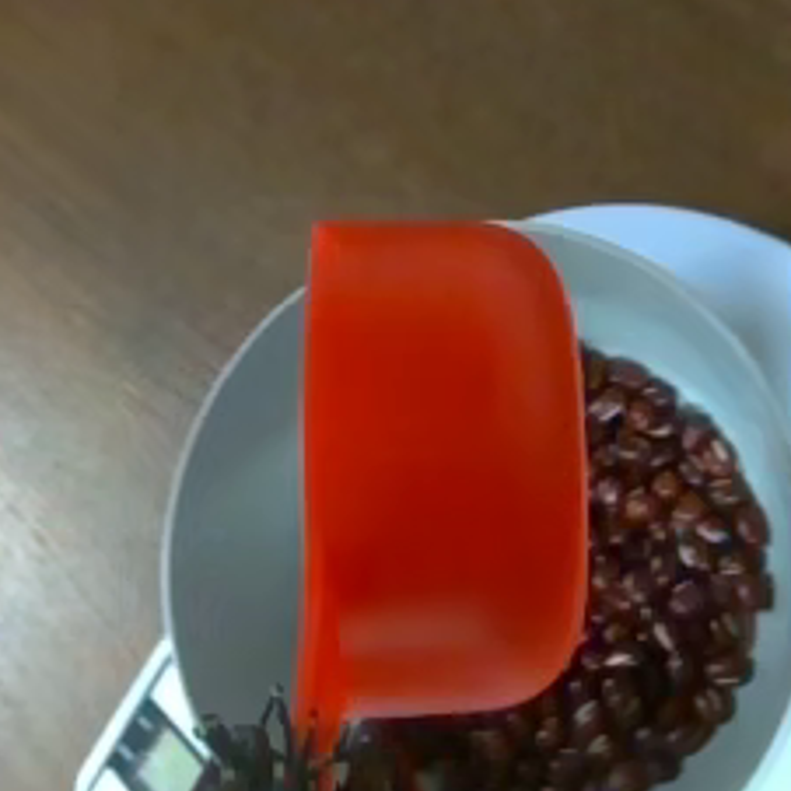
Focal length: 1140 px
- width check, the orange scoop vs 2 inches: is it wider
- no
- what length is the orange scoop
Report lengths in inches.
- about 1.8 inches
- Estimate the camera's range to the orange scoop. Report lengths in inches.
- about 4.2 inches
